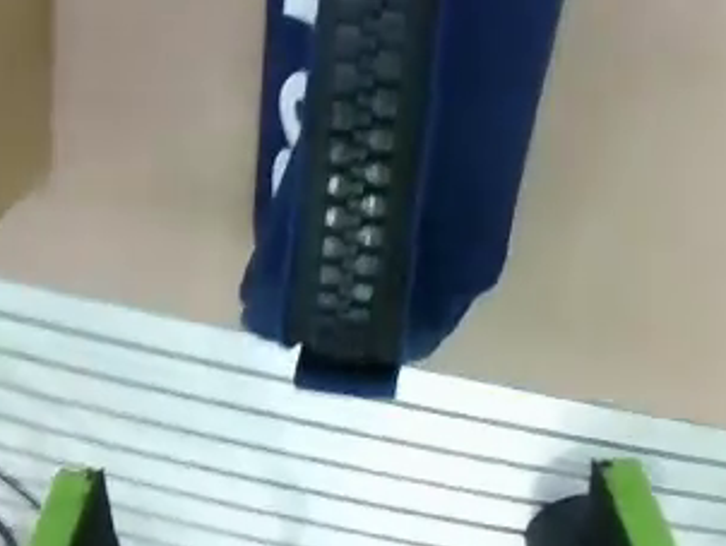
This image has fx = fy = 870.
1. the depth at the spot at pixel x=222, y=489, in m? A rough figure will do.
0.56 meters
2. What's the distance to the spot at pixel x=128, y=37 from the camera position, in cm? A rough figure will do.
26 centimeters
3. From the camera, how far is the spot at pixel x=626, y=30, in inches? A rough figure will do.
10 inches
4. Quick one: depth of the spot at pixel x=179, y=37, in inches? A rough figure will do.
10 inches
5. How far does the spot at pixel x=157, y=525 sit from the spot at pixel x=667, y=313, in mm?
422 millimeters
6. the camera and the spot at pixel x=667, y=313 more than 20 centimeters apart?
yes
